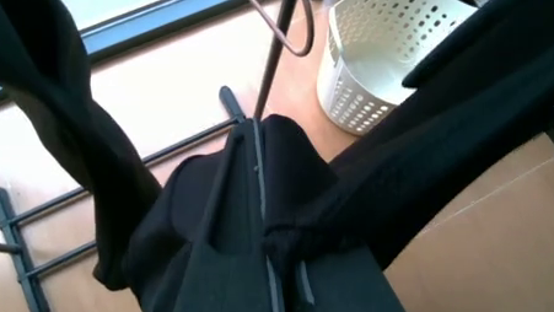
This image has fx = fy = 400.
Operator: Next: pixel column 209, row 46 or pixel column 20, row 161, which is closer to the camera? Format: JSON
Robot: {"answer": "pixel column 20, row 161"}
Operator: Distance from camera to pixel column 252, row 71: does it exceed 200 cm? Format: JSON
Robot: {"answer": false}
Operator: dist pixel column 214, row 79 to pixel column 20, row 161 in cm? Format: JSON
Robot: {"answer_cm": 64}
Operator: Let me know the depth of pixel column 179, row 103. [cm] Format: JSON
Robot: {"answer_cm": 121}
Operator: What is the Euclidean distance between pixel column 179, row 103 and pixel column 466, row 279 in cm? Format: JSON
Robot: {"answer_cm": 100}
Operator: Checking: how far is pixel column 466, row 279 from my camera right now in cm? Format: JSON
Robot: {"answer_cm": 124}
